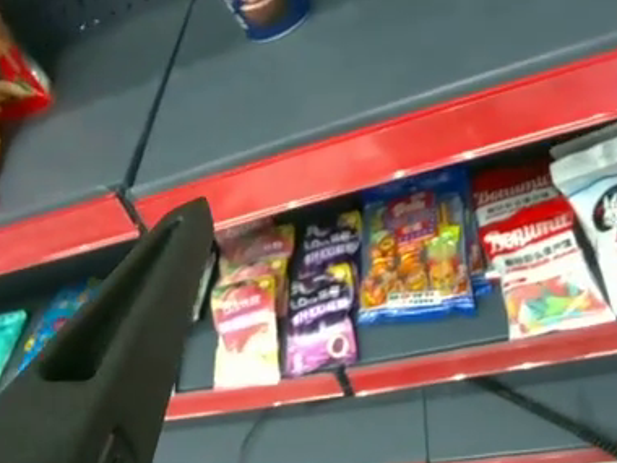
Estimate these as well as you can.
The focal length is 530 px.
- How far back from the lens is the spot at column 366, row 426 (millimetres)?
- around 1064 mm
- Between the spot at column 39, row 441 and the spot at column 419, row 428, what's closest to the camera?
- the spot at column 39, row 441
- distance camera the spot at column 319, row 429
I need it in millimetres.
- around 1110 mm
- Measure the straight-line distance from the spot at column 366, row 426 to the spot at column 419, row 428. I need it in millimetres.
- around 112 mm
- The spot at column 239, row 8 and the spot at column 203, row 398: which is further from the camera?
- the spot at column 203, row 398
